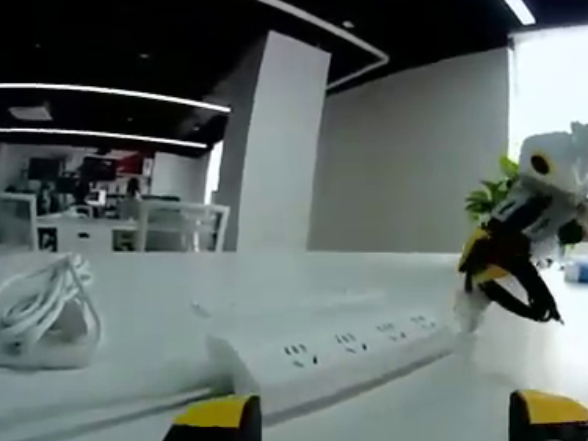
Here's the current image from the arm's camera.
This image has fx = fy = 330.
pixel of the white square column: (272, 140)
